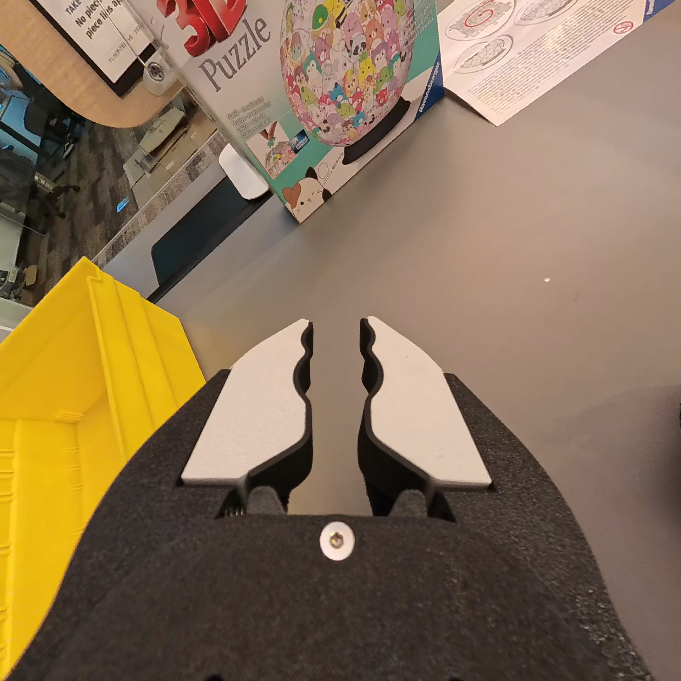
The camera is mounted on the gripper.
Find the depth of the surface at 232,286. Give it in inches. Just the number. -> 12.6
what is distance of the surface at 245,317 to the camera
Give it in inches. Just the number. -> 11.6
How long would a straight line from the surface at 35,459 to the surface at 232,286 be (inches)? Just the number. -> 10.5
